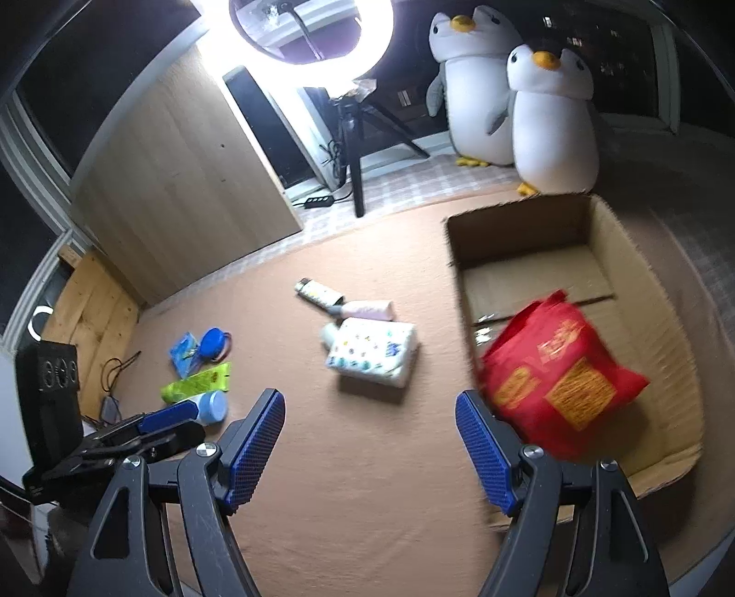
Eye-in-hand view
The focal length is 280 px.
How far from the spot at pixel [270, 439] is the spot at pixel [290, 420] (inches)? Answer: about 7.9 inches
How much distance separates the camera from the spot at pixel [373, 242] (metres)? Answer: about 0.376 metres
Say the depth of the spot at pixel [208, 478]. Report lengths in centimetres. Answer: about 5.8 centimetres
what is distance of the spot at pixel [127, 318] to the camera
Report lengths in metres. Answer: about 0.616 metres
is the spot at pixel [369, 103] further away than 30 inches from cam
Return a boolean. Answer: false
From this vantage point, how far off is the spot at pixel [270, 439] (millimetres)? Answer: about 92 millimetres
